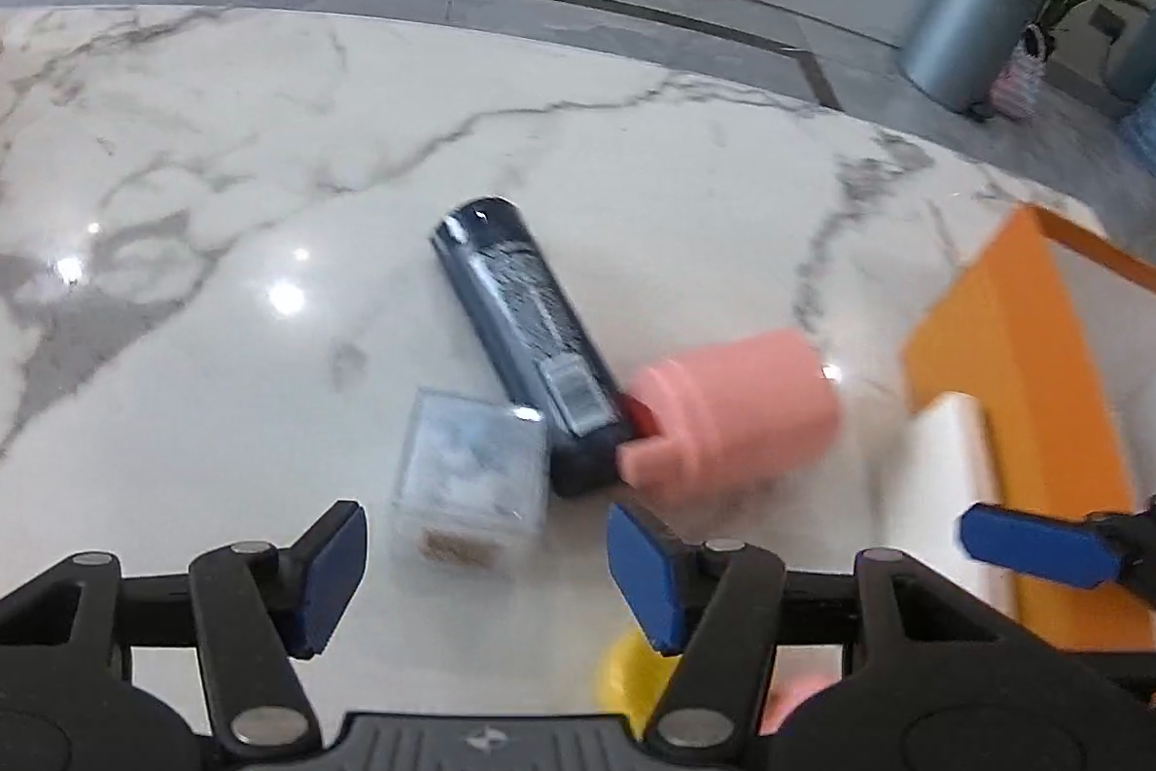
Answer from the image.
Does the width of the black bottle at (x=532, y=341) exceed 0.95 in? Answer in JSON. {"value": true}
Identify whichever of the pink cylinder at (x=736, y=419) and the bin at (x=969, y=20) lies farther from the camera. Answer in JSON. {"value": "bin"}
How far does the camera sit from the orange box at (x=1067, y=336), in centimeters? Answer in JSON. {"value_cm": 21.3}
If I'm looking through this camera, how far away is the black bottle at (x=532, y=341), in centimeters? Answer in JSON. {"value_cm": 27.5}
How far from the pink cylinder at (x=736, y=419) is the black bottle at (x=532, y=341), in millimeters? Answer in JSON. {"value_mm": 82}
